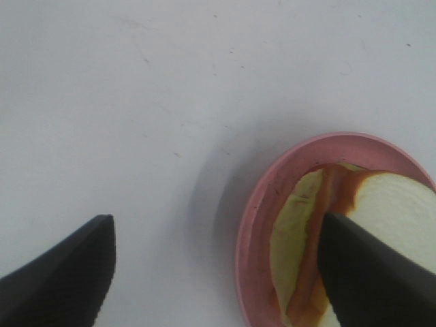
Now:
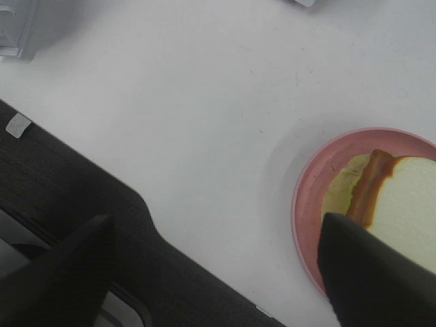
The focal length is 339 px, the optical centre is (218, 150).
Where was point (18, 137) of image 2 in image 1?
out of view
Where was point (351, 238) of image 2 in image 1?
on the gripper
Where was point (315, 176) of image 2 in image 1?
[256, 210]
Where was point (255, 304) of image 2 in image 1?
out of view
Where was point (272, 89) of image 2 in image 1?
[183, 86]
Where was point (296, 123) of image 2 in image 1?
[223, 133]
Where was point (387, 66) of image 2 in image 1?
[326, 31]
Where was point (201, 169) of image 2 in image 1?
hidden
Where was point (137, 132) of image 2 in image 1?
out of view
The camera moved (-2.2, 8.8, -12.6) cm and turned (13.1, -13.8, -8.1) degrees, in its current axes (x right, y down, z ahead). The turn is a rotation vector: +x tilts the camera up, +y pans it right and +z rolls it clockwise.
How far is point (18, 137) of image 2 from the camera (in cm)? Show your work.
Match in image 1: out of view, so can't triangulate
Depth ≈ 113.3 cm
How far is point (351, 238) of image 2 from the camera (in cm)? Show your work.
Match in image 1: it moves with the camera, so can't triangulate
Depth ≈ 9.8 cm
